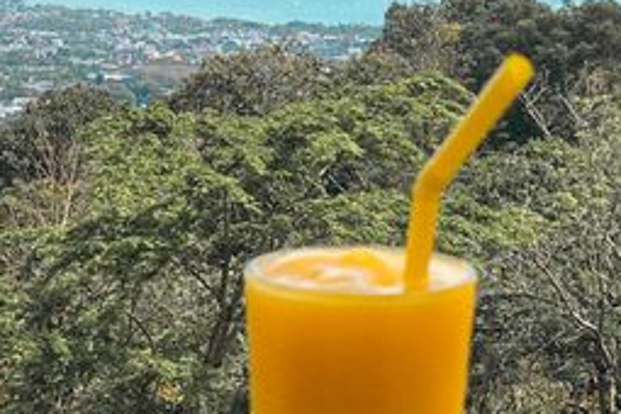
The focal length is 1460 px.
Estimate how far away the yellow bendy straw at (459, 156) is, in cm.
52.7
